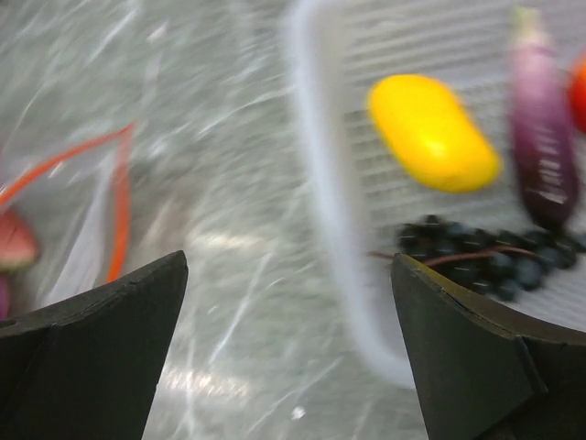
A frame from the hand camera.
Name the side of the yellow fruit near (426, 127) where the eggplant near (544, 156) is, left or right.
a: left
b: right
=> b
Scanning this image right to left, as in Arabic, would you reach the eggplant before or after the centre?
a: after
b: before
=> b
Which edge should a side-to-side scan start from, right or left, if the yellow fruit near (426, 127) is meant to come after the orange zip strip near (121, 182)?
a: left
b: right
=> a
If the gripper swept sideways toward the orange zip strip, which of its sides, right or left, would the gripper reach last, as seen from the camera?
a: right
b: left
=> b
